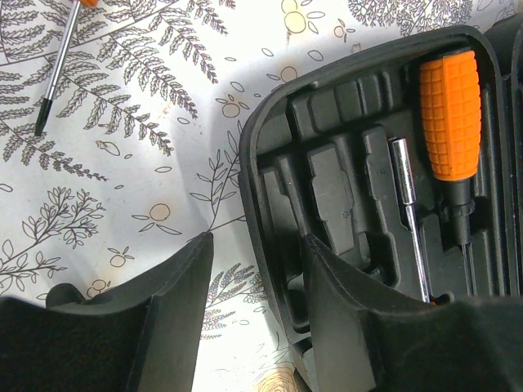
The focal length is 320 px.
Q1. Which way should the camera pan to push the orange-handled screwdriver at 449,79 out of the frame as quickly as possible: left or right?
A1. left

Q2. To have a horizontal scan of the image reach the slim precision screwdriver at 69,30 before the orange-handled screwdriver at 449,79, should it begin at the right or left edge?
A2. left

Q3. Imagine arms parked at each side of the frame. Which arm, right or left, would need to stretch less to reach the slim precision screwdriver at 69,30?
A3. left

